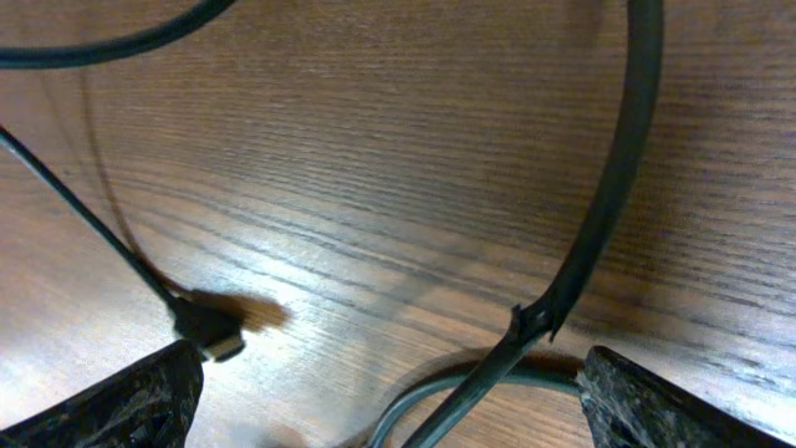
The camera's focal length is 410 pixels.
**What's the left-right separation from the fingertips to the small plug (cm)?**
left 8.5

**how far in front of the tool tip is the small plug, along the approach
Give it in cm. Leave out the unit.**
7.1

